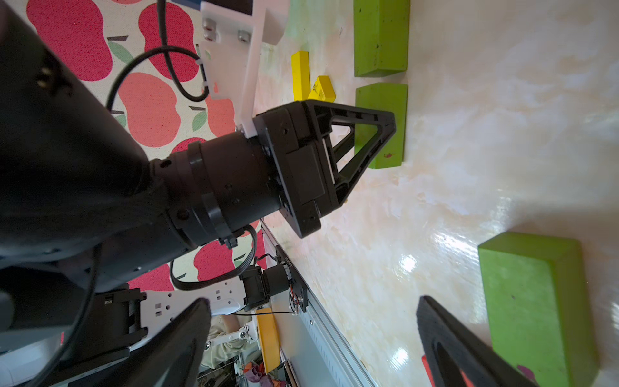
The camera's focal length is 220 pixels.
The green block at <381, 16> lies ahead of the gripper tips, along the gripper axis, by 0.122 meters.
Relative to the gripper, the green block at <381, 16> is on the right.
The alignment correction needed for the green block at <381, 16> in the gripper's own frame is 0.048 meters right and 0.120 meters up.
